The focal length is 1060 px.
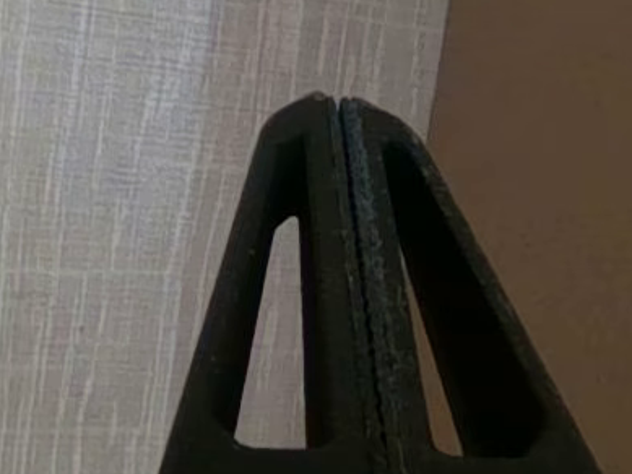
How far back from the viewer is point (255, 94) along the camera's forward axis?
0.25 metres

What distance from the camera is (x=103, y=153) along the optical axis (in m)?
0.24

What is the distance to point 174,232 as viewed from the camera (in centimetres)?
25.0

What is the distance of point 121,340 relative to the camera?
0.836 feet

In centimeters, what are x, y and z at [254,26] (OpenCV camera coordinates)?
(-1.5, -4.9, 24.4)

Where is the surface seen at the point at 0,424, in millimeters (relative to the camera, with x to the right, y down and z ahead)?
(-76, 45, 250)

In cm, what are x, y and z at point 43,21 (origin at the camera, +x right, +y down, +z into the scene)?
(-6.0, -4.7, 22.6)

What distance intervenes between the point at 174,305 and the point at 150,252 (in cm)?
1.6

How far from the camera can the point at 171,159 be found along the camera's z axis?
0.24 metres

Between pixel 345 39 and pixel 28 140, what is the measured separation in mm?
79

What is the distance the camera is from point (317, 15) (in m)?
0.25

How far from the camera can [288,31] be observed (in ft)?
0.81

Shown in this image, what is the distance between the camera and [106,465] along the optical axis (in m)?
0.27

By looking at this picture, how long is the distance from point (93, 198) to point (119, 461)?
71 millimetres

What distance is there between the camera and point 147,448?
0.27m
